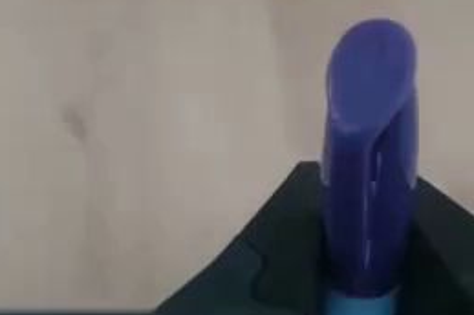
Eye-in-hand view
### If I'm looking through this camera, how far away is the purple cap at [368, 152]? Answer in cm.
7.2 centimetres

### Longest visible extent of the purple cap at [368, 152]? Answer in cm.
3.8 centimetres

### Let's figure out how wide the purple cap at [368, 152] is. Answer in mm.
12 millimetres

